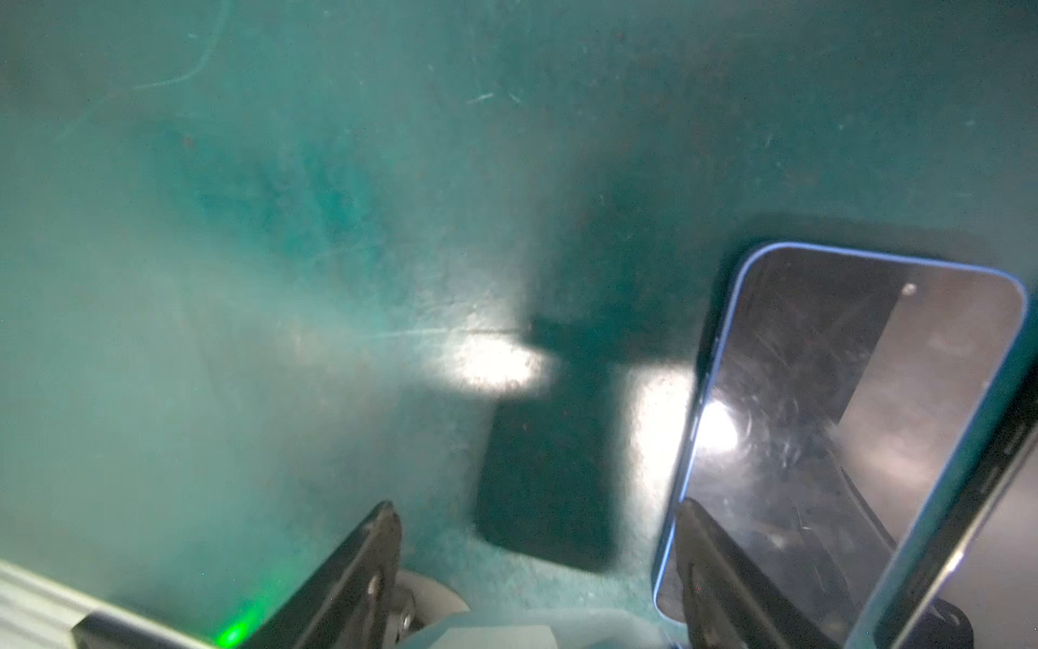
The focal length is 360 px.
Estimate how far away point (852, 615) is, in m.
0.135
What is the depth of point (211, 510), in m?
0.203
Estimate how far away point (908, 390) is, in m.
0.110
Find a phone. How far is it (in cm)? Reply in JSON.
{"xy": [863, 343], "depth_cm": 10.8}
